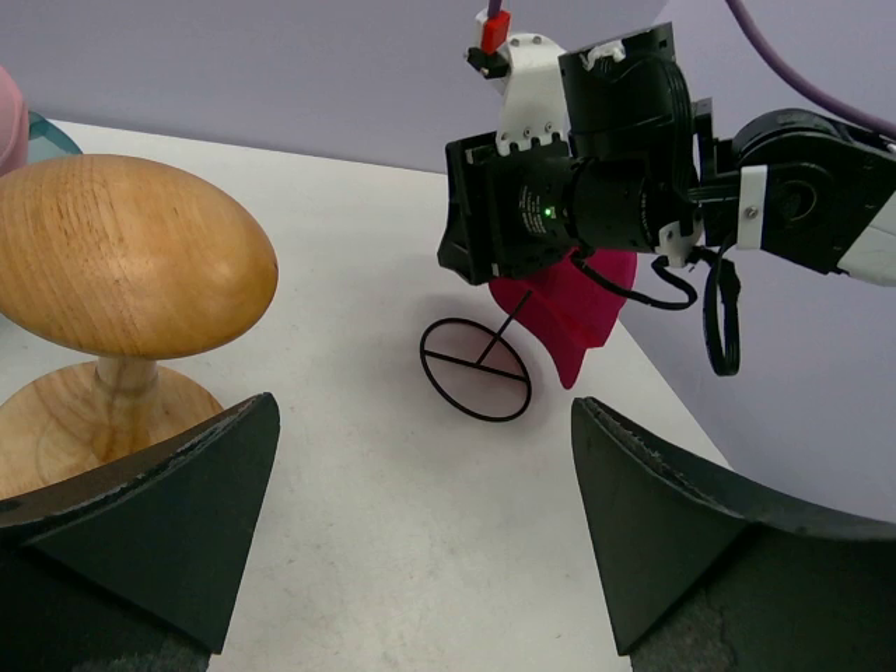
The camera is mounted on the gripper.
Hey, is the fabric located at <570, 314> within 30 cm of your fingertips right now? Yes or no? No
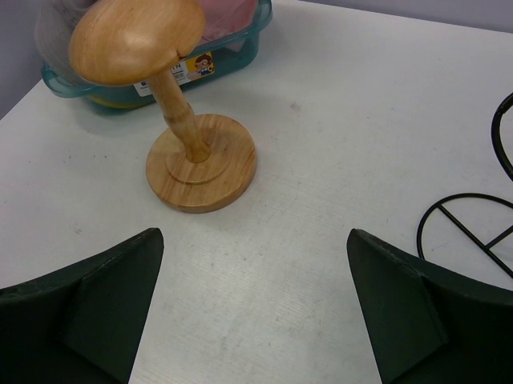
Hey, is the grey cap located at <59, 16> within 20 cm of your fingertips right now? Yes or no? No
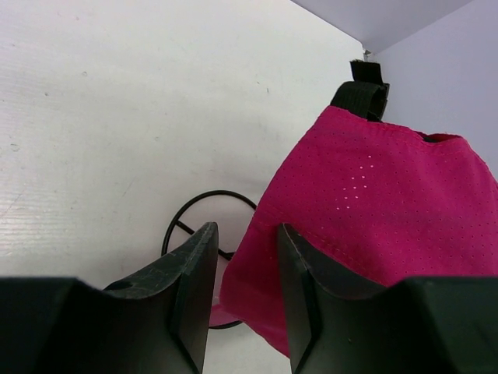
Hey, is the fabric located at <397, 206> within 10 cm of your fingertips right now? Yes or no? Yes
